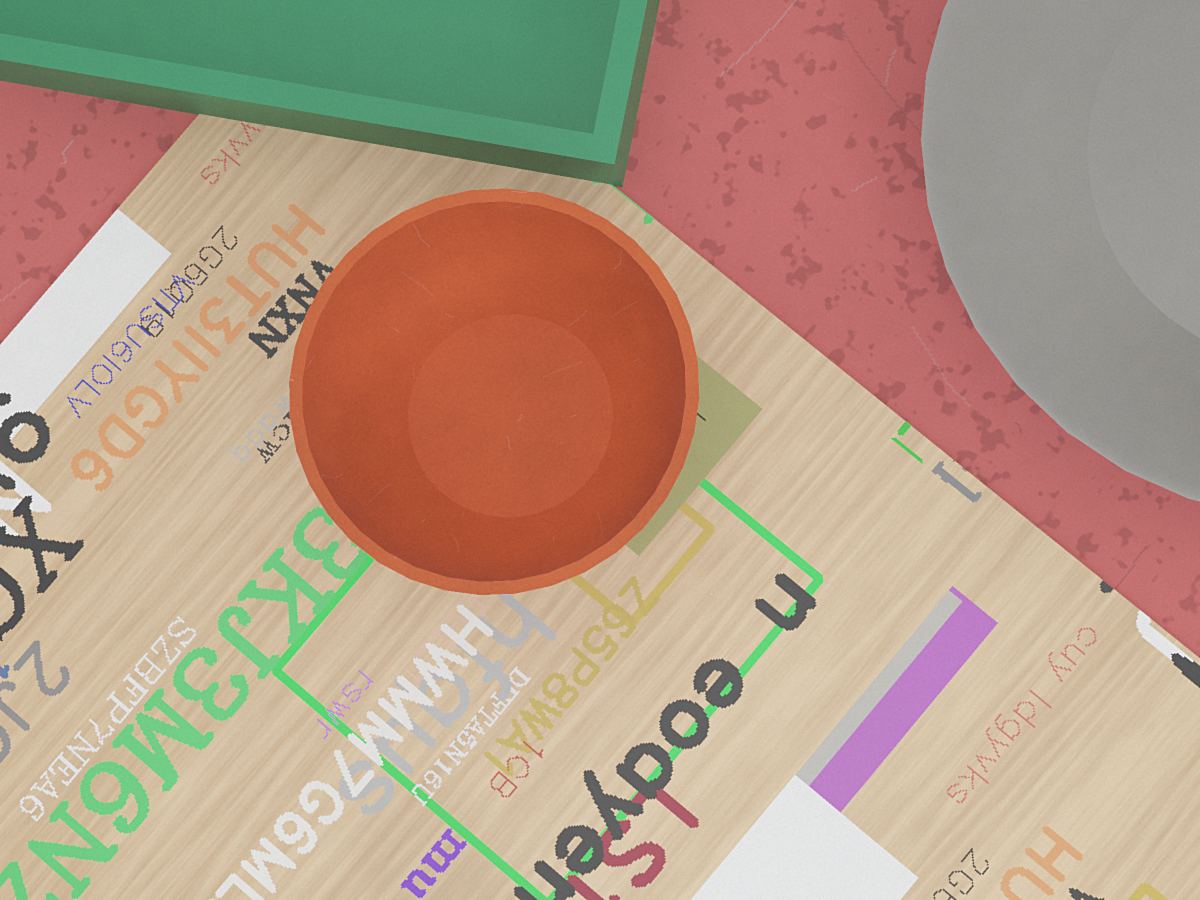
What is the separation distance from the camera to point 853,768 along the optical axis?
777mm

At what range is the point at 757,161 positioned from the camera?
2.635 ft

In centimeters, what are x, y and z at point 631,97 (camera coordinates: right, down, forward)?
(0.7, -8.2, 79.2)

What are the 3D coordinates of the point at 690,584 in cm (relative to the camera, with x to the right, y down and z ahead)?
(2.1, 3.1, 78.7)

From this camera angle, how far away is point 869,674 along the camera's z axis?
30.70 inches

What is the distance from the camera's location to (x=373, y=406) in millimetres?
790

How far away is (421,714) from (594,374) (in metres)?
0.089

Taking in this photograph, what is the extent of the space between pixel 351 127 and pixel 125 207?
60mm

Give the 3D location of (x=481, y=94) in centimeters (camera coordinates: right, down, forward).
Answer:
(-2.8, -8.5, 80.9)

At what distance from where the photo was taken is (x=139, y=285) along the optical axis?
81.1 centimetres

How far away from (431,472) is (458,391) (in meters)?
0.020

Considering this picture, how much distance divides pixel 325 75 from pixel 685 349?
12.1cm

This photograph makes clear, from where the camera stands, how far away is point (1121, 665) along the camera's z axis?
30.51 inches

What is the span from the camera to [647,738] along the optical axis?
2.566 feet

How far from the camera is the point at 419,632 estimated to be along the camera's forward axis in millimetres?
791

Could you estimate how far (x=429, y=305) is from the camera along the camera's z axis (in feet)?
2.601

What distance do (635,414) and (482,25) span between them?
103 millimetres

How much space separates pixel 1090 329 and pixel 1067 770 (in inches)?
3.97
